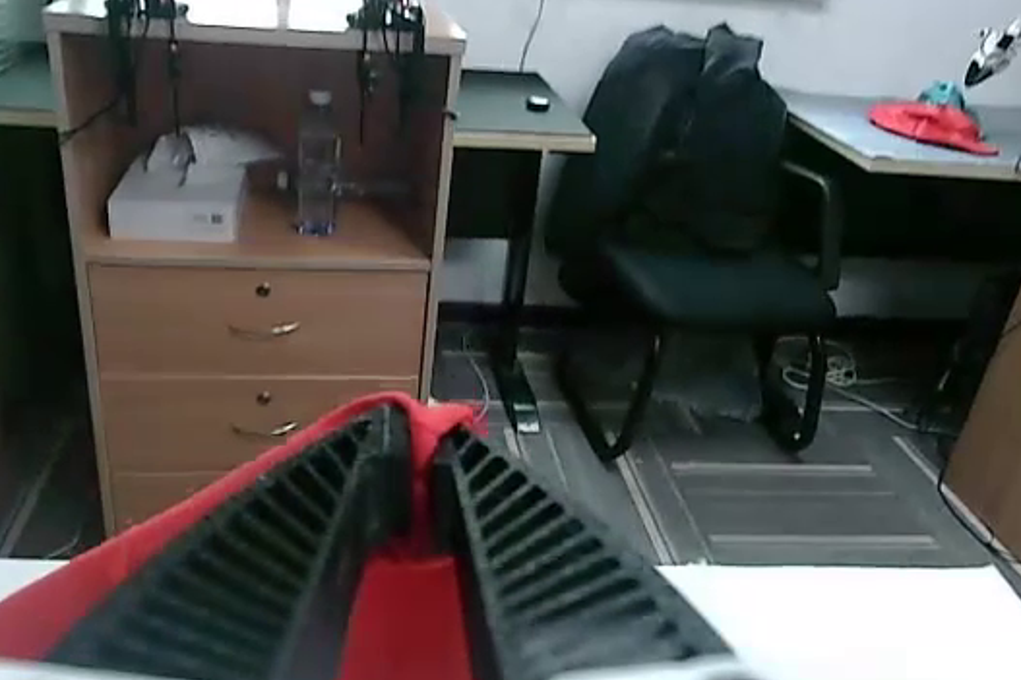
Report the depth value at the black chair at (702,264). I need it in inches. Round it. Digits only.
80

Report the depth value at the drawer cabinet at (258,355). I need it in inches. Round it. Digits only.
59

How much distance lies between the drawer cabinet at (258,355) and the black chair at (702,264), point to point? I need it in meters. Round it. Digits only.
1.07

